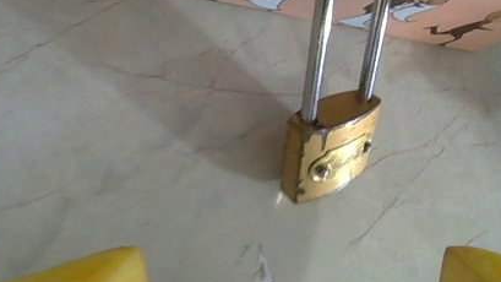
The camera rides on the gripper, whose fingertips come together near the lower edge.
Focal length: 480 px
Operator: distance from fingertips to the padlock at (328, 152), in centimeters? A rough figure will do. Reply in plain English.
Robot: Straight-line range from the fingertips to the padlock at (328, 152): 4 centimeters.
